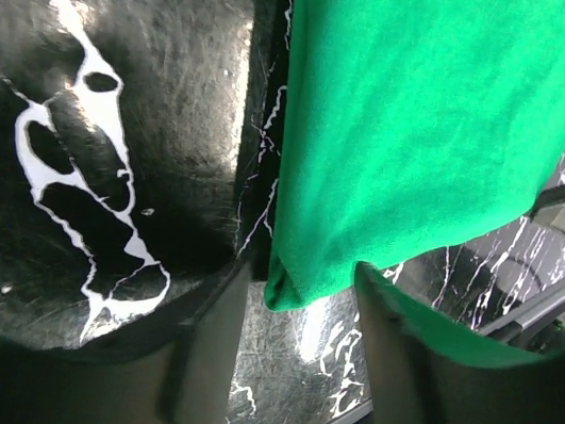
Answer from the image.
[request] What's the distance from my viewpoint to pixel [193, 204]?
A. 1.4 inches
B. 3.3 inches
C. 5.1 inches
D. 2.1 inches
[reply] C.
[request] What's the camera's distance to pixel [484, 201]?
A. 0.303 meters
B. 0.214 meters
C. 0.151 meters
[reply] B.
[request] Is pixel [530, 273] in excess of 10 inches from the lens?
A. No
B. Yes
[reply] B.
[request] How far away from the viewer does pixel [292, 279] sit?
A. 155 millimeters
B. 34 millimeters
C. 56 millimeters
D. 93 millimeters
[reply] A.
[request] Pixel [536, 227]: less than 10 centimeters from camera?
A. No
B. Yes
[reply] A.
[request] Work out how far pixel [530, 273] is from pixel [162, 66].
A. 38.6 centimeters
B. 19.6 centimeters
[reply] A.
